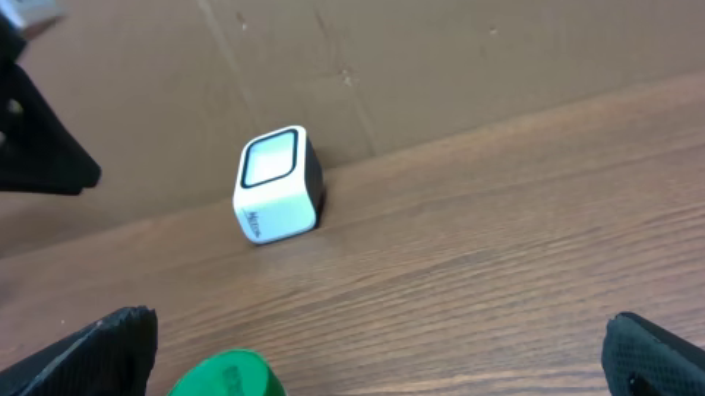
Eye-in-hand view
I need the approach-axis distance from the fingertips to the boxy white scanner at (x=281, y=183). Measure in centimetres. 39.5 cm
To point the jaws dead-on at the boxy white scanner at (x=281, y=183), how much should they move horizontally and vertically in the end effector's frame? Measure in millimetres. 111 mm to the left, 171 mm down
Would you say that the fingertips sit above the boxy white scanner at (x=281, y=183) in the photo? no
